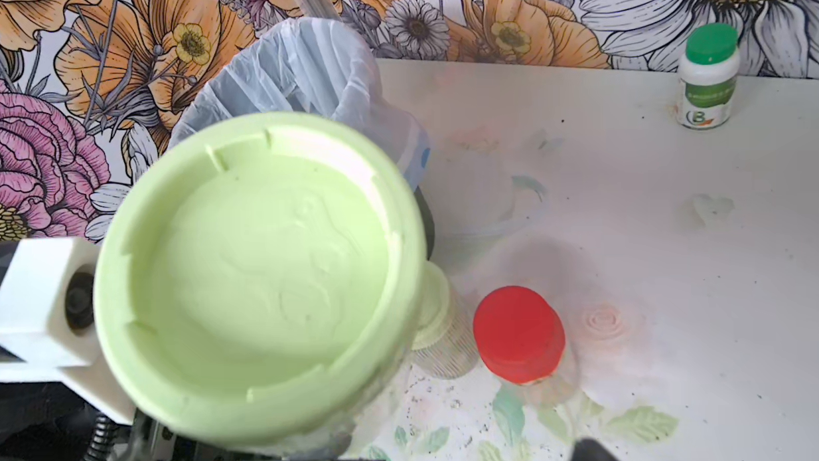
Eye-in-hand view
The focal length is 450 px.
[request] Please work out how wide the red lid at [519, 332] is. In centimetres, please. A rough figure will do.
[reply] Probably around 7 cm.
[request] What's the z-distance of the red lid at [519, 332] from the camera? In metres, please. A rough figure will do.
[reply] Close to 0.36 m.
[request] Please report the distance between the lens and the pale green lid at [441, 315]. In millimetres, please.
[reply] 394 mm from the camera.
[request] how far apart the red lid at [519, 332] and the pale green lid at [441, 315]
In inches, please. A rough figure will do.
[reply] About 3 in apart.
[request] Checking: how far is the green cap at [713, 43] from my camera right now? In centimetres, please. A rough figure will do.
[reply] Roughly 44 cm.
